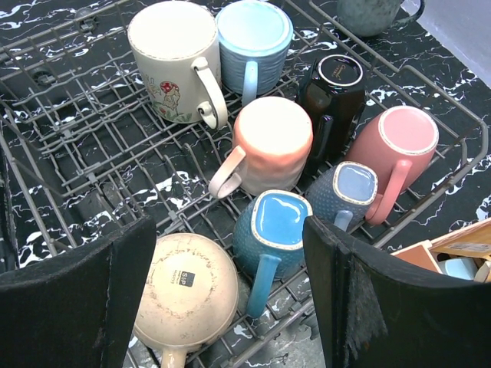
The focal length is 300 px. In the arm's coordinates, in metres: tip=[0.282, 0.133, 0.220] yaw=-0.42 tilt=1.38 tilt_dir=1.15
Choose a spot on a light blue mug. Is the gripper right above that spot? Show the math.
Light blue mug: pixel (268, 244)
Going straight down, the gripper lands at: (232, 275)
Error right in the image ≈ 0.029 m
Error up in the image ≈ 0.018 m
Image right, in the arm's axes = (cos(yaw), sin(yaw)) = (cos(-0.42), sin(-0.42)) = (0.913, -0.408)
Image up, in the arm's axes = (-sin(yaw), cos(yaw)) = (0.408, 0.913)
Move = error right * image right + error up * image up = 0.029 * (0.913, -0.408) + 0.018 * (0.408, 0.913) = (0.034, 0.005) m
New position = tip + move = (0.282, 0.133) + (0.034, 0.005) = (0.316, 0.138) m
Distance to move = sqrt(0.034^2 + 0.005^2) = 0.034 m
Lined up (within 0.02 m)? 0.034 >= 0.02, so no
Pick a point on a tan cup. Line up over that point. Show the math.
Tan cup: pixel (189, 299)
Going straight down, the gripper lands at: (232, 275)
Error right in the image ≈ -0.032 m
Error up in the image ≈ -0.022 m
Image right, in the arm's axes = (cos(yaw), sin(yaw)) = (cos(-0.42), sin(-0.42)) = (0.913, -0.408)
Image up, in the arm's axes = (-sin(yaw), cos(yaw)) = (0.408, 0.913)
Move = error right * image right + error up * image up = -0.032 * (0.913, -0.408) + (-0.022) * (0.408, 0.913) = (-0.038, -0.007) m
New position = tip + move = (0.282, 0.133) + (-0.038, -0.007) = (0.244, 0.126) m
Distance to move = sqrt((-0.038)^2 + (-0.007)^2) = 0.039 m
Lined up to begin with (within 0.02 m)? 0.039 >= 0.02, so no
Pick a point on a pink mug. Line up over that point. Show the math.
Pink mug: pixel (396, 145)
Going straight down, the gripper lands at: (232, 275)
Error right in the image ≈ 0.155 m
Error up in the image ≈ 0.113 m
Image right, in the arm's axes = (cos(yaw), sin(yaw)) = (cos(-0.42), sin(-0.42)) = (0.913, -0.408)
Image up, in the arm's axes = (-sin(yaw), cos(yaw)) = (0.408, 0.913)
Move = error right * image right + error up * image up = 0.155 * (0.913, -0.408) + 0.113 * (0.408, 0.913) = (0.188, 0.040) m
New position = tip + move = (0.282, 0.133) + (0.188, 0.040) = (0.470, 0.173) m
Distance to move = sqrt(0.188^2 + 0.040^2) = 0.192 m
Lined up to begin with (within 0.02 m)? 0.192 >= 0.02, so no
